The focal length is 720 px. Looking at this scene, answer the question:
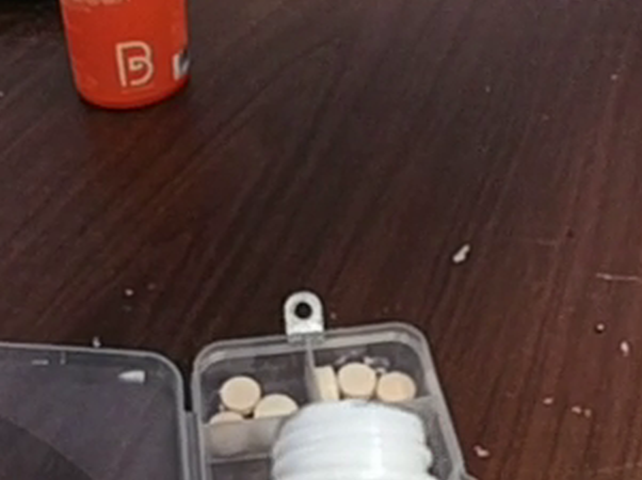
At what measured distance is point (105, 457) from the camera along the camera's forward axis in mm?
185

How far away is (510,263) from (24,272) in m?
0.168

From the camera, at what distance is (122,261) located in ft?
0.778

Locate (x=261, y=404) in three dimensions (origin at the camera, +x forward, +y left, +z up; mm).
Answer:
(194, 17, -45)

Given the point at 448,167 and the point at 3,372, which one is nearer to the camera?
the point at 3,372

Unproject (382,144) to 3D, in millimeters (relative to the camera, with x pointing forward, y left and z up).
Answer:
(287, -25, 39)

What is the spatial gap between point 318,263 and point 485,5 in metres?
0.224

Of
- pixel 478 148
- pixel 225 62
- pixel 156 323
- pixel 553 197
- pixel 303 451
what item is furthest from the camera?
pixel 225 62

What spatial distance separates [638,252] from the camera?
0.247m

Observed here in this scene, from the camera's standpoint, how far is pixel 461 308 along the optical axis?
227mm

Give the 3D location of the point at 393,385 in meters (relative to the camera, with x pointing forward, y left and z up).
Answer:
(0.201, -0.021, -0.041)

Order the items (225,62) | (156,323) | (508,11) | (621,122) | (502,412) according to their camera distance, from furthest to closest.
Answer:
(508,11), (225,62), (621,122), (156,323), (502,412)

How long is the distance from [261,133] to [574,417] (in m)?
0.166

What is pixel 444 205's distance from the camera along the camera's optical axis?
0.861 feet

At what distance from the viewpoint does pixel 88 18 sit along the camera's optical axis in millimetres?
270

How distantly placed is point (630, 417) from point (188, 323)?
13.8cm

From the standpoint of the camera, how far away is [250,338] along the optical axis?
8.51 inches

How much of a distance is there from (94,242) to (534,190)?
0.542 ft

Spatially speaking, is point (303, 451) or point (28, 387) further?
point (28, 387)

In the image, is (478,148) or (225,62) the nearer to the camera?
(478,148)

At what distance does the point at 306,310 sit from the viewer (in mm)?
216

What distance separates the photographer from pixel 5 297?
225 millimetres

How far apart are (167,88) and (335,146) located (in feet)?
0.260
